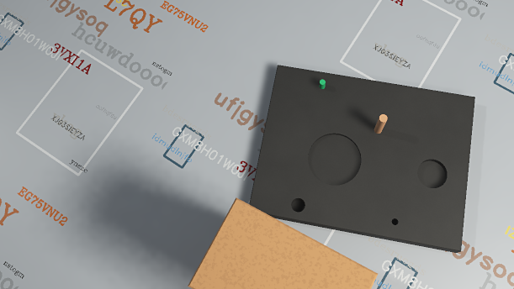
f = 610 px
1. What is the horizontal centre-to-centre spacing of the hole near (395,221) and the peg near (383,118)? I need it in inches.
3 inches
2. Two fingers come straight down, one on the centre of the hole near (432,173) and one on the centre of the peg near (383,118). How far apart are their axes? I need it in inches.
2 inches
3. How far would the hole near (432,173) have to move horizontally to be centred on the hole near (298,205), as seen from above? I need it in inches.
4 inches
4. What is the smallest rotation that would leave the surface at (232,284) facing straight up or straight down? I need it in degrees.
0°
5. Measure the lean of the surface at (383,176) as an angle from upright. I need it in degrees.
90°
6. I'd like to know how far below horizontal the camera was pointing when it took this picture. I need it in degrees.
76°
